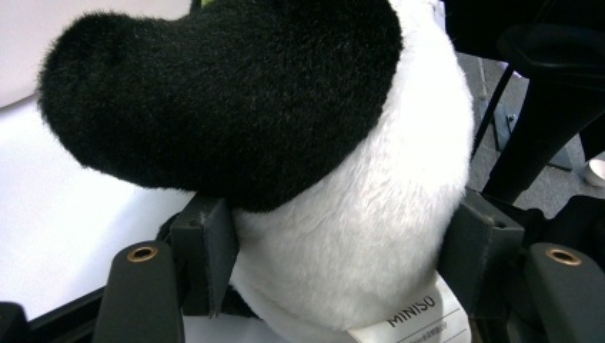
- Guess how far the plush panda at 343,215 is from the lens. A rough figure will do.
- approximately 8 centimetres
